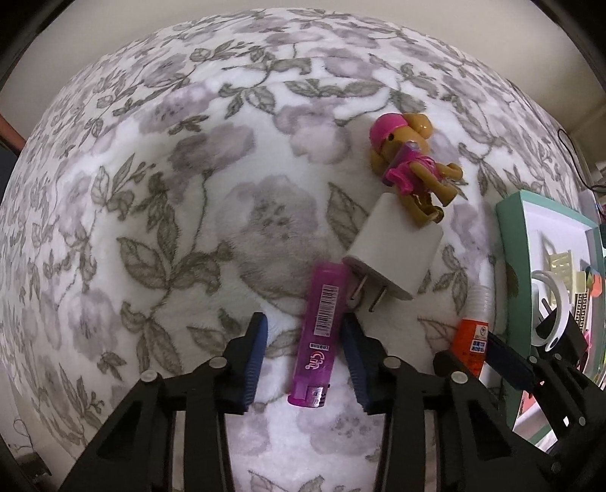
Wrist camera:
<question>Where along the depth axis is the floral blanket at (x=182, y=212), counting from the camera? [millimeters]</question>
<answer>136 millimeters</answer>
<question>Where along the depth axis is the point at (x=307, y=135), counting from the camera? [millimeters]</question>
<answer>147 millimeters</answer>
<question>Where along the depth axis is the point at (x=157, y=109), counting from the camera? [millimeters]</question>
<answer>146 millimeters</answer>
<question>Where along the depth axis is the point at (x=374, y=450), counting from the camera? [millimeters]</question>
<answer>110 millimeters</answer>
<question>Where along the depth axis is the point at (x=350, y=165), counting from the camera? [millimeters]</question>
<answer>143 millimeters</answer>
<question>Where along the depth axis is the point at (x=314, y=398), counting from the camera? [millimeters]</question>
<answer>109 millimeters</answer>
